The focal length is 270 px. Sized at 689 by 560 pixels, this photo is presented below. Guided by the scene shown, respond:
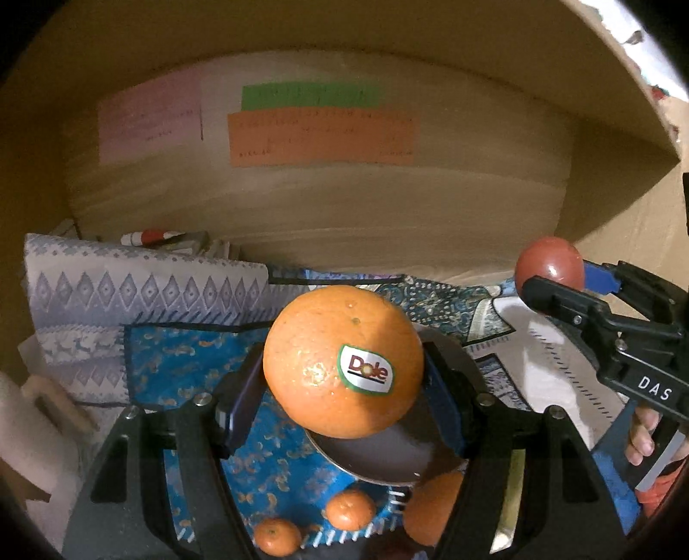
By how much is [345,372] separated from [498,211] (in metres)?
0.357

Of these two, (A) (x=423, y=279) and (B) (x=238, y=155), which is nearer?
(B) (x=238, y=155)

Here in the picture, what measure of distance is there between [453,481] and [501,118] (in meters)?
0.387

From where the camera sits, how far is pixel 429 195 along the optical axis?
302 mm

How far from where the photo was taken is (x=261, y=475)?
0.169 m

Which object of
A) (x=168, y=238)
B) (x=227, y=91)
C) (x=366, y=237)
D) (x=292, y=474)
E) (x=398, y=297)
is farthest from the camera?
(x=398, y=297)

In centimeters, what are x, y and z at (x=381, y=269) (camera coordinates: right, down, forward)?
(4.8, -1.0, 34.6)

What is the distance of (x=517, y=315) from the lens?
1.187 feet

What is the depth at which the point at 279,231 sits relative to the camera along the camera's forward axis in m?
0.295

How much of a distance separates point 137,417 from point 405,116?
31.7 cm

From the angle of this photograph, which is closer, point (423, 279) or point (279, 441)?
point (279, 441)

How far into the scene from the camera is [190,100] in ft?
0.624

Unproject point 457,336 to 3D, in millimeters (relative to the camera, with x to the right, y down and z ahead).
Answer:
(153, 80, 329)

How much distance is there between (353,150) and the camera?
25.9 cm

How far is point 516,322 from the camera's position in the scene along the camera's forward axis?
0.347 m

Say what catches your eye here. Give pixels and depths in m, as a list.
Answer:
- plate (379, 457): 0.185 m

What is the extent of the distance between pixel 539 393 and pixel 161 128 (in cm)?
52.3

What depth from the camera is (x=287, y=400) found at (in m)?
0.083
